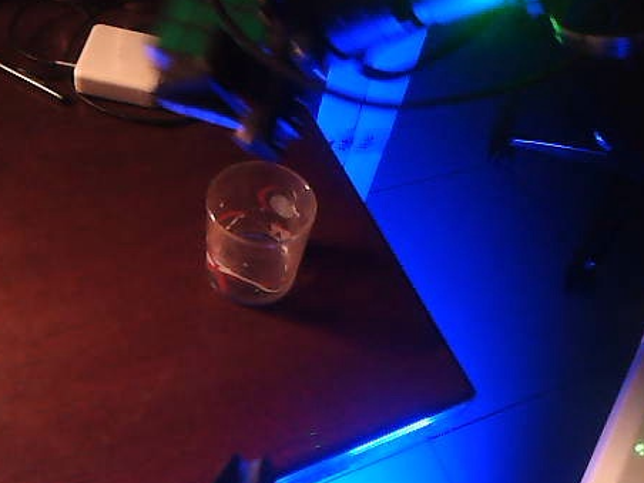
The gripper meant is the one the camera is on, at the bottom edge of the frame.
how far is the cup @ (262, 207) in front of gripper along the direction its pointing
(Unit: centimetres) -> About 37.1 centimetres.
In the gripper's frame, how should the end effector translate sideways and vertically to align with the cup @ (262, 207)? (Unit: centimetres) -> 3.2 centimetres to the left, 16.0 centimetres down.
